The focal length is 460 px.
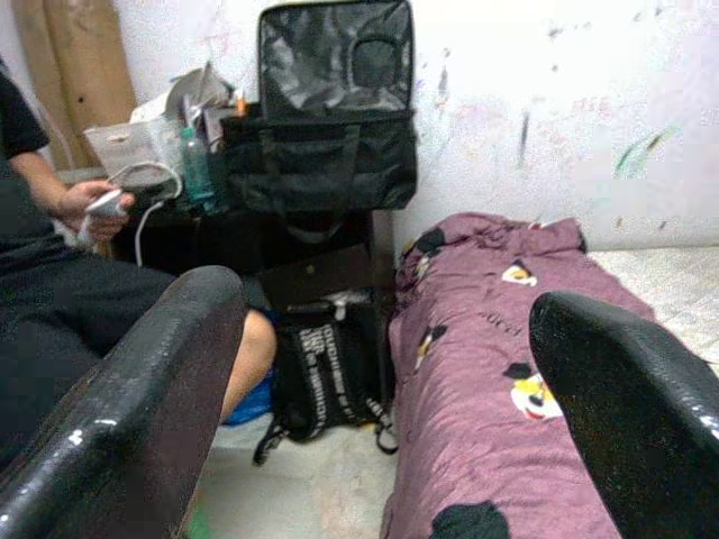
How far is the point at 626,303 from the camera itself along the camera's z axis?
960mm

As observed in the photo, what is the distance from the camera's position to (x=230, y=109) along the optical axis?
138.0cm

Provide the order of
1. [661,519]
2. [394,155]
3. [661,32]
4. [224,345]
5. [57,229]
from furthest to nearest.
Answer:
[661,32], [394,155], [57,229], [224,345], [661,519]

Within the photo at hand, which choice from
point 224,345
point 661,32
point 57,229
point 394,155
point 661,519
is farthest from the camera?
point 661,32

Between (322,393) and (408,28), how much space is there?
102.4 cm

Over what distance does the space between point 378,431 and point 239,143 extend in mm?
832

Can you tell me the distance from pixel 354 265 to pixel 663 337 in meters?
1.05

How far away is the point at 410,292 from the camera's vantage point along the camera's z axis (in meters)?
1.30

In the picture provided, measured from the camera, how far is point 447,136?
4.429 ft

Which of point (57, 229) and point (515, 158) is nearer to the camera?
point (57, 229)

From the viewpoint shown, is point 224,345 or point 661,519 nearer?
point 661,519

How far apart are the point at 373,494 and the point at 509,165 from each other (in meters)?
0.97

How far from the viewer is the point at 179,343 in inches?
2.71

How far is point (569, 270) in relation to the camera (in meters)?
1.14

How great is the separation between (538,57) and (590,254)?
1.913 feet

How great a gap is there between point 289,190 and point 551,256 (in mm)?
727

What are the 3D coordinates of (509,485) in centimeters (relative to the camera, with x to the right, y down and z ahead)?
(18.3, 27.1, 56.8)

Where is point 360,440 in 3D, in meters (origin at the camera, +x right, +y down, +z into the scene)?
(-0.007, 0.470, 1.243)

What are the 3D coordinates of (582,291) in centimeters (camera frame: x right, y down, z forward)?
(49.7, 5.1, 102.9)

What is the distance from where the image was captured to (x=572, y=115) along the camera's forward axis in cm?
128.1

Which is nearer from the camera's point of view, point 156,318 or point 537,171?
point 156,318

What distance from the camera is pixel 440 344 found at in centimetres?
91.0

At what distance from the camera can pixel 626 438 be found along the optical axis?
0.227 feet
